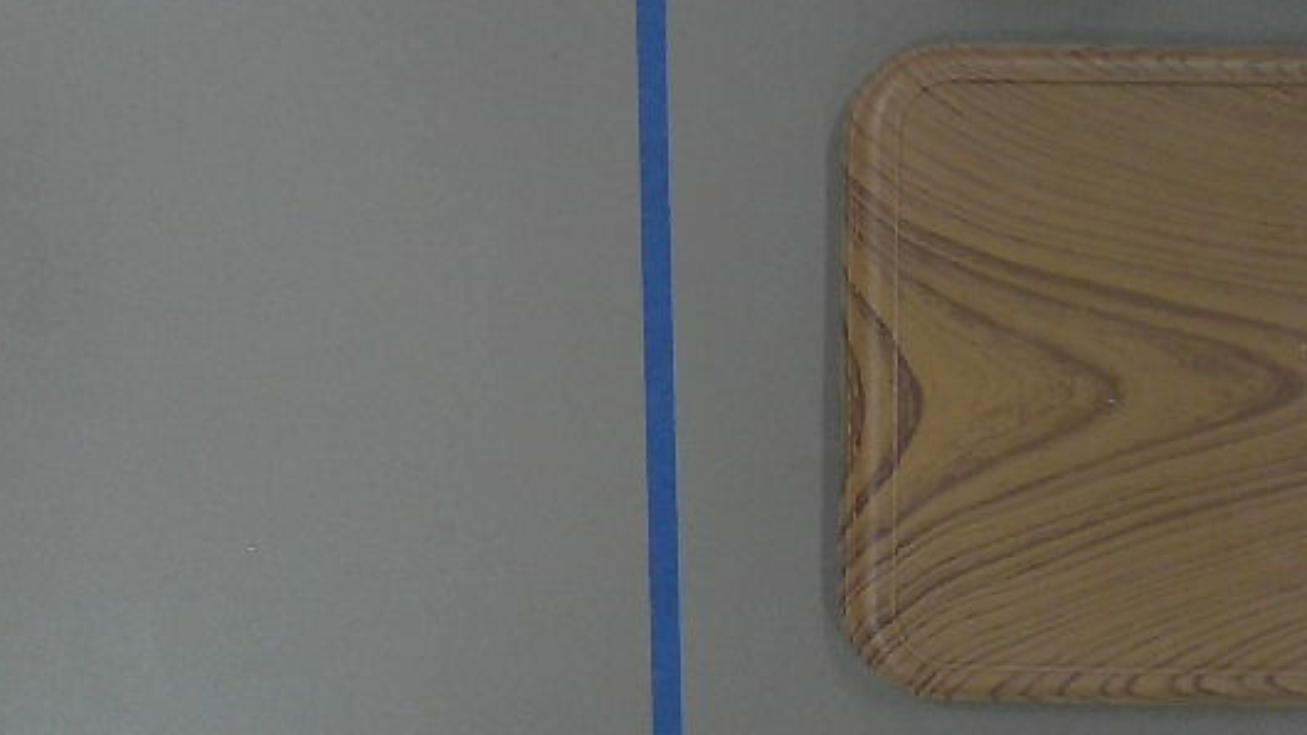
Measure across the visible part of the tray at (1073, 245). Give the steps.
Real size ≈ 21.4 cm
Edges: (1073, 48), (1073, 699)
Size in pixels = 699 − 48 = 651 px
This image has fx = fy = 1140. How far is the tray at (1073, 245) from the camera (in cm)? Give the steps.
Depth = focal length × real size ÷ size in pixels = 1140 × 21.4 ÷ 651 = 37.5 cm
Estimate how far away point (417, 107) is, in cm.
39.9
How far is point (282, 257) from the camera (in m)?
0.401
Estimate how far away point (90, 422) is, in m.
0.403
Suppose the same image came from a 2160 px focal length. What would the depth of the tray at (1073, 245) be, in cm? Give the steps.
Depth = focal length × real size ÷ size in pixels = 2160 × 21.4 ÷ 651 = 71.0 cm
